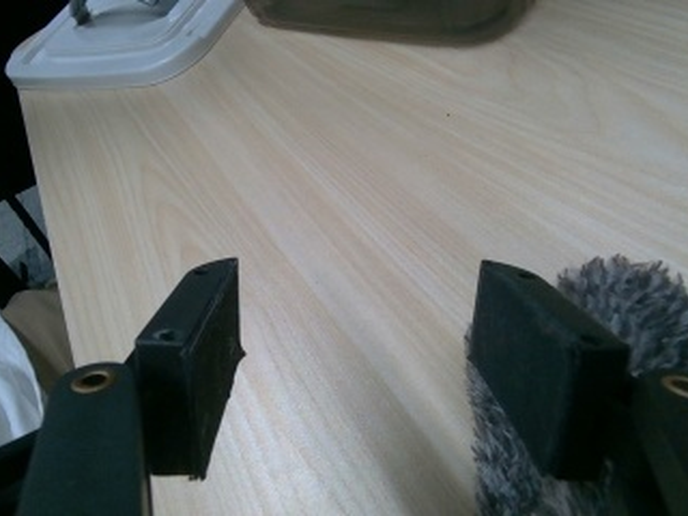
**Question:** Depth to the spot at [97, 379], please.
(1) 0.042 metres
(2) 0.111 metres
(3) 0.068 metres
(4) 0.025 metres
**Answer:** (3)

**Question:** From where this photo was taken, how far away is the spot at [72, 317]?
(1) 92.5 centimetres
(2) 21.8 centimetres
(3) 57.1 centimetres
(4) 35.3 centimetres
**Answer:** (2)

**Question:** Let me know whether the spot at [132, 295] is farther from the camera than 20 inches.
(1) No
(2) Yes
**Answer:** (1)

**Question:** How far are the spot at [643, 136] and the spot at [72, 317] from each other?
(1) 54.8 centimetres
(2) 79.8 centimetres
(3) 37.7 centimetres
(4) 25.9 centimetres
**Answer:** (4)

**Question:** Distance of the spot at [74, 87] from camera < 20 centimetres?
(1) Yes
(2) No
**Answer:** (2)

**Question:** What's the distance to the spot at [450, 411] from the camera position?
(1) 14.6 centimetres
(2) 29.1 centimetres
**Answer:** (1)

